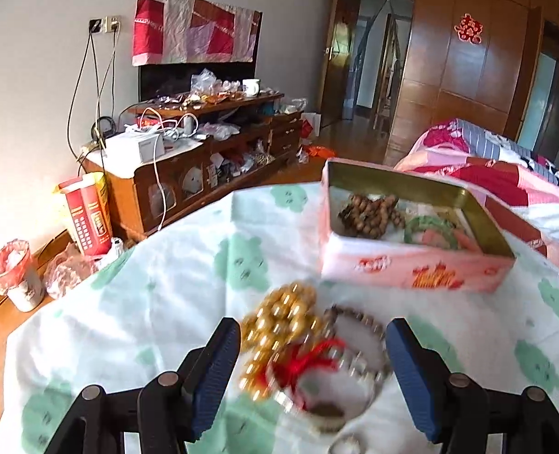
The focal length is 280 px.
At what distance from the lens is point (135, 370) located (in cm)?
14.7

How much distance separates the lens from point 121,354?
153 mm

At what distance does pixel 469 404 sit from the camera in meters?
0.051

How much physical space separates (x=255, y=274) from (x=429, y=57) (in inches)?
121.91

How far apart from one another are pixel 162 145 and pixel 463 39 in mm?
2901

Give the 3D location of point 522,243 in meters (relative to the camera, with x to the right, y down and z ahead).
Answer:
(0.352, 0.016, 0.301)

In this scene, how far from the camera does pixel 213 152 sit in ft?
4.391

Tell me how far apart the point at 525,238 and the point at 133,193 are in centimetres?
121.8

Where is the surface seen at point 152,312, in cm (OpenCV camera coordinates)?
(-9.5, 6.0, 18.7)

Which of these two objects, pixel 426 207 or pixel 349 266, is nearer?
pixel 349 266

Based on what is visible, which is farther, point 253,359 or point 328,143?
point 328,143

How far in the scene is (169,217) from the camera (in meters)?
1.199

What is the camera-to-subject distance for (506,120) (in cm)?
205.4

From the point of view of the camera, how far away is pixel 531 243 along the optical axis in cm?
40.3

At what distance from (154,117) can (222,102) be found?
333 millimetres

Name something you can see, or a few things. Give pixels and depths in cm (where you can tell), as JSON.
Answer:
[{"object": "green bangle", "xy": [431, 224]}, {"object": "small ring", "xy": [346, 450]}, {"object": "red tassel", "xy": [304, 362], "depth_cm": 15.4}, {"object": "gold bead string", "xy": [279, 321]}, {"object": "red carton", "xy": [88, 218], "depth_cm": 101.1}, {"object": "cluttered wooden cabinet", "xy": [199, 153]}]

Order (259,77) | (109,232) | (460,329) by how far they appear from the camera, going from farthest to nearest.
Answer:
(259,77) → (109,232) → (460,329)

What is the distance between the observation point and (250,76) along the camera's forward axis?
5.703 feet
